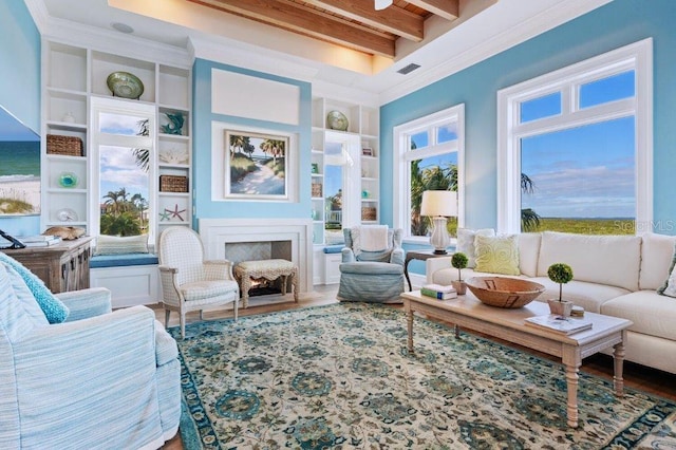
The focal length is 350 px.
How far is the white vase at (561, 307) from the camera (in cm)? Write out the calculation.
Edge pixels: (548, 304), (572, 304)
True size ≈ 13.8 cm
Apparent size = 572 − 548 = 24 px
Distance = focal length × true size / apparent size = 350 × 13.8 / 24 = 201.2 cm
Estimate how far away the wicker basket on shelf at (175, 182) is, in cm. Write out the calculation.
Edge pixels: (159, 183), (188, 184)
True size ≈ 37.3 cm
Apparent size = √((188 − 159)² + (184 − 183)²) = 29 px
Distance = focal length × true size / apparent size = 350 × 37.3 / 29 = 450.2 cm
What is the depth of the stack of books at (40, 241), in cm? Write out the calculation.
Edge pixels: (19, 240), (62, 240)
True size ≈ 28.6 cm
Apparent size = 62 − 19 = 43 px
Distance = focal length × true size / apparent size = 350 × 28.6 / 43 = 232.8 cm
